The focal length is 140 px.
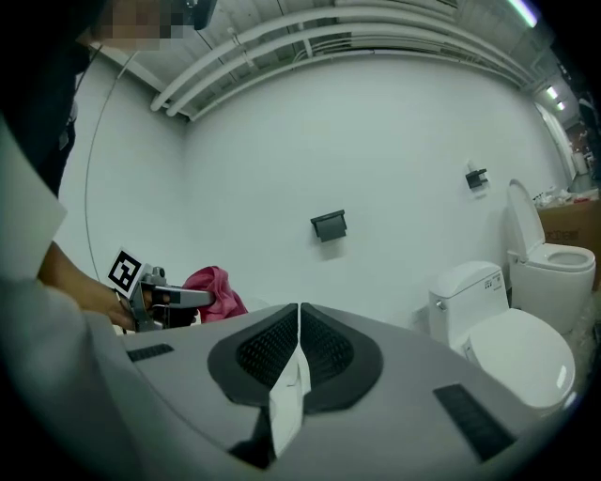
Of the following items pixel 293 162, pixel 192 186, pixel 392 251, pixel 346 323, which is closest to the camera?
pixel 346 323

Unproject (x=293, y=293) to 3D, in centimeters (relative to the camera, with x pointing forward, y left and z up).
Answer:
(82.3, 5.3, -33.6)

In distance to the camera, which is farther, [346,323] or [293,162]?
[293,162]

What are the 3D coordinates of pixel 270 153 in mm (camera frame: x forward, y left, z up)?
(846, 207, 558)

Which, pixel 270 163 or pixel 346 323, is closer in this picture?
pixel 346 323

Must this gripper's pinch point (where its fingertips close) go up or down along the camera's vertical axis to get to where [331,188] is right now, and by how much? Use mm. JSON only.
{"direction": "up", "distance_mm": 334}

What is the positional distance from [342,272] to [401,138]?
3.001 feet

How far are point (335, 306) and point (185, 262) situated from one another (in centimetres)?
112.0

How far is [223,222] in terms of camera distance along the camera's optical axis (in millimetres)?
921

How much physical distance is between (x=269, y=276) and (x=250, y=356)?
837mm

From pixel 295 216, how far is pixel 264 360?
30.45 inches

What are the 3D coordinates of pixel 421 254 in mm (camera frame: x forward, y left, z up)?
(665, -674, -92)

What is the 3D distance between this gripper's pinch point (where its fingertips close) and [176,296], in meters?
0.20

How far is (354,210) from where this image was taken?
0.75 meters

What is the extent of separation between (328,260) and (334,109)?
100.3cm

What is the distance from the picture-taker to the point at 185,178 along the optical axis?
1.02 metres

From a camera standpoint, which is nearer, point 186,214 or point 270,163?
point 270,163

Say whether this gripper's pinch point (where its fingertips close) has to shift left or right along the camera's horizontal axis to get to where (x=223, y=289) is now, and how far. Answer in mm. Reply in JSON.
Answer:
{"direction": "left", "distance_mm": 132}

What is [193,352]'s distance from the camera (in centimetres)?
4.1

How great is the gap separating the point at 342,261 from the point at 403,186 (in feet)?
1.83

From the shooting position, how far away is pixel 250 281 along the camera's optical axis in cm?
88.4

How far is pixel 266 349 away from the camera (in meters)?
0.07

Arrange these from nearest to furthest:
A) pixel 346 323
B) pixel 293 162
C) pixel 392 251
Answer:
pixel 346 323 < pixel 392 251 < pixel 293 162

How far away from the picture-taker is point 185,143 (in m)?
1.05

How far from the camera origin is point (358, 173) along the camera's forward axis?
738 millimetres

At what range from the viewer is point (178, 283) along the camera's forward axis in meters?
0.80

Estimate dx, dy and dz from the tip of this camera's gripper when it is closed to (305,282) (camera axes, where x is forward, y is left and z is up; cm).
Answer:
(69.9, -2.7, -20.6)
